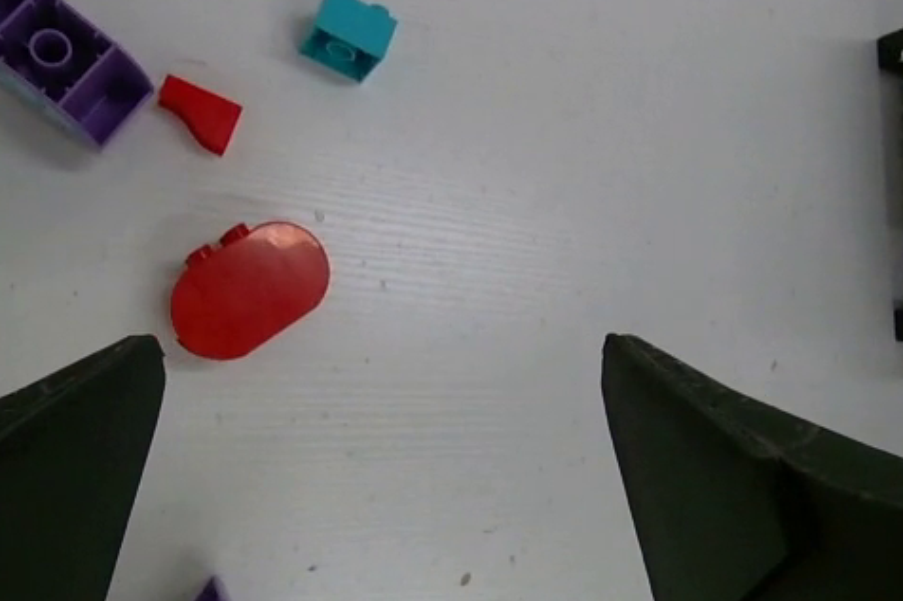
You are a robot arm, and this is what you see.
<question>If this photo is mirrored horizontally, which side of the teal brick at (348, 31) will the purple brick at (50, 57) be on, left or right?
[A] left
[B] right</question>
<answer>[B] right</answer>
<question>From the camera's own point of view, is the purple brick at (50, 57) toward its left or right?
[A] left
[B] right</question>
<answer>[A] left</answer>
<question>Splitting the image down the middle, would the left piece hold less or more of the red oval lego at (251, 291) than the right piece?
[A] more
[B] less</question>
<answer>[A] more</answer>
